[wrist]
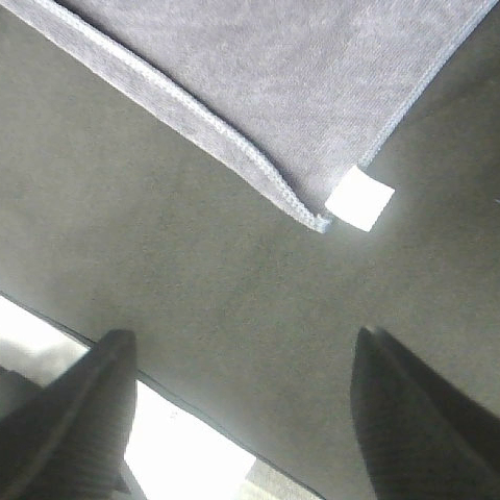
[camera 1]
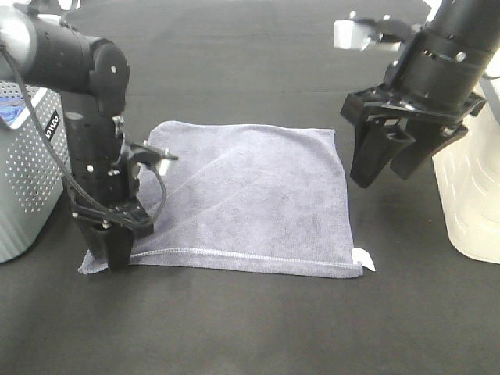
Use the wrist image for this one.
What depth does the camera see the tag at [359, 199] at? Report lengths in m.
0.267 meters
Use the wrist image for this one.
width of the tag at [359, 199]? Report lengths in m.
0.026 meters
